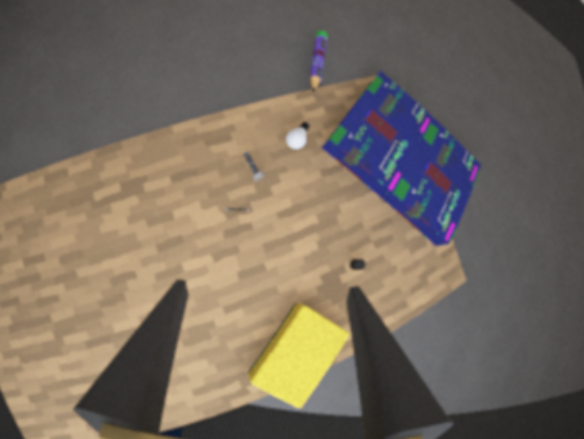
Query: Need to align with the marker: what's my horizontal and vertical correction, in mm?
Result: Just 64 millimetres right and 42 millimetres up.
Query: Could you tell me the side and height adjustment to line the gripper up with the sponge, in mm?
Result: Go 30 millimetres right and 228 millimetres down.
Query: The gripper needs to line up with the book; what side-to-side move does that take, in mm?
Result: It comes to 185 millimetres right.
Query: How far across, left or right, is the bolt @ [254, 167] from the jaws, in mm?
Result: Around 25 millimetres left.
